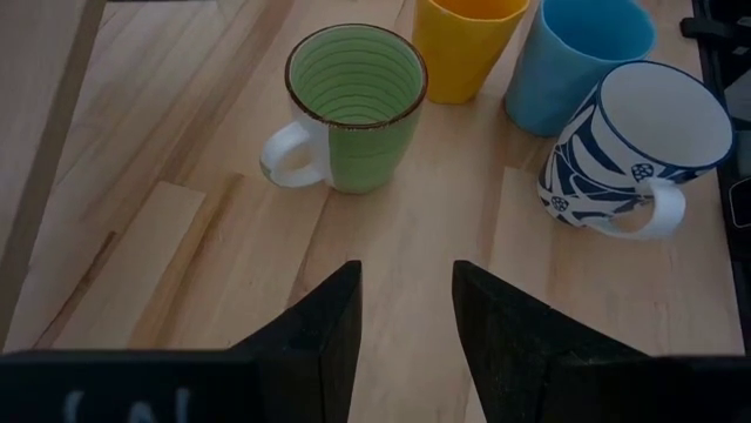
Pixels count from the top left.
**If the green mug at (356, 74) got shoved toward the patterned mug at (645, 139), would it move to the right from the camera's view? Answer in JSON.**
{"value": "yes"}

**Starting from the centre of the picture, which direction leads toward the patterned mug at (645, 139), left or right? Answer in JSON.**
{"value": "right"}

